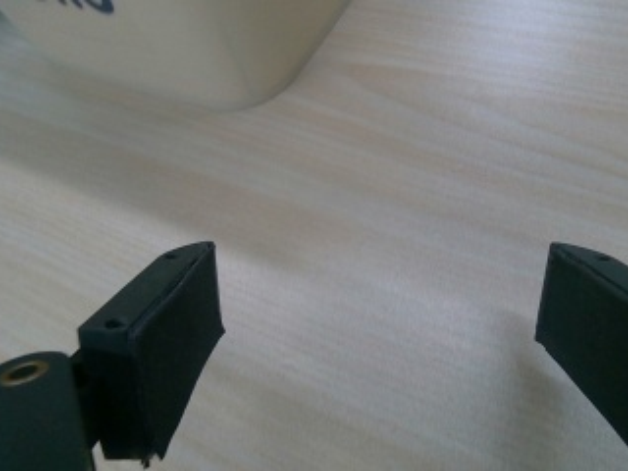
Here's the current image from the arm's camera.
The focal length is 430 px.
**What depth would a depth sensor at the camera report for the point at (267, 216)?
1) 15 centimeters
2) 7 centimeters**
1

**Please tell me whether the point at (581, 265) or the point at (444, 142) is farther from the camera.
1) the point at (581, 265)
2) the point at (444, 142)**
2

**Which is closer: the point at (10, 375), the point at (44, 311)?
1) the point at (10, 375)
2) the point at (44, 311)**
1

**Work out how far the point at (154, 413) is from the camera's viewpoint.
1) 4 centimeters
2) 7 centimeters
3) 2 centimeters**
2

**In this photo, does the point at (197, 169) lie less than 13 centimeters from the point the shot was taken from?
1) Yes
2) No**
2

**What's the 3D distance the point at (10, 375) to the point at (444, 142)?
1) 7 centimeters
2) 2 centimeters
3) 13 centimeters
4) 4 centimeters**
3

